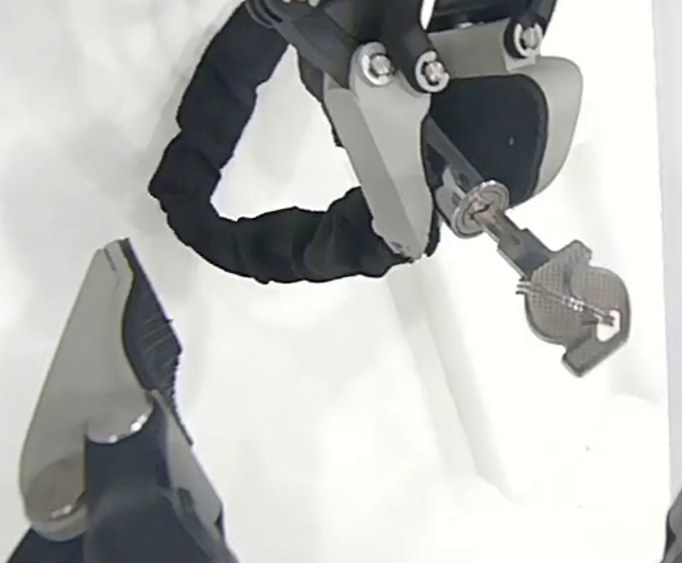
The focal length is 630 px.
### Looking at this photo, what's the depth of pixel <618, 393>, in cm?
Pixel <618, 393> sits about 52.3cm away.

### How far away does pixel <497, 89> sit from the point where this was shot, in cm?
Depth: 15.1cm.

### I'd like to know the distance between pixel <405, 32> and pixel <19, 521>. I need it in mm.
367mm or so.

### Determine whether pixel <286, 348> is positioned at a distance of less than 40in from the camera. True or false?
True

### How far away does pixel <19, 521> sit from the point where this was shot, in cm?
Approximately 39.1cm.

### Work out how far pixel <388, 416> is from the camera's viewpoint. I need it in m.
0.457m from the camera.

